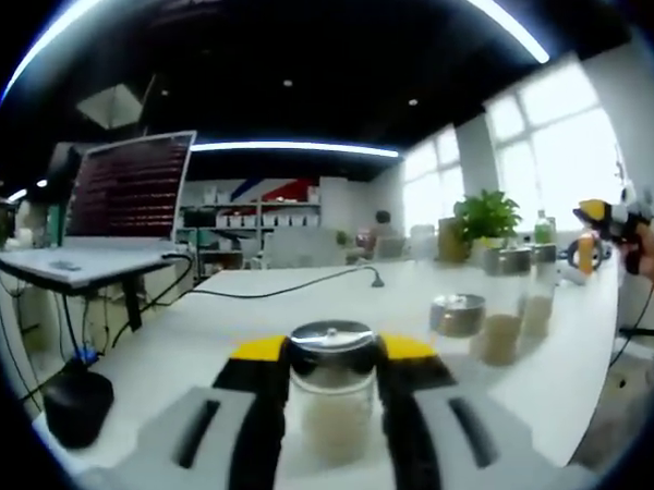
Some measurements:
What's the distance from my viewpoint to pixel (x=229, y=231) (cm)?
Maybe 513.3 cm.
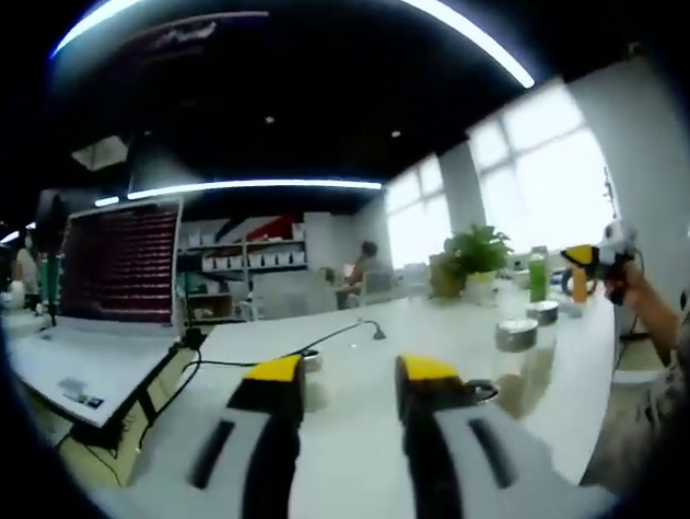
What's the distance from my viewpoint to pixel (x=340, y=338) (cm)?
Maybe 68.0 cm.
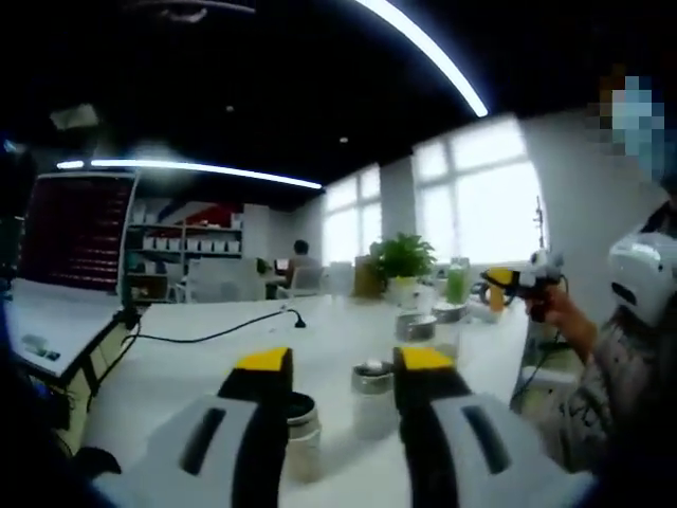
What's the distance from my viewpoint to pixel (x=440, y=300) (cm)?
Maybe 106.3 cm.
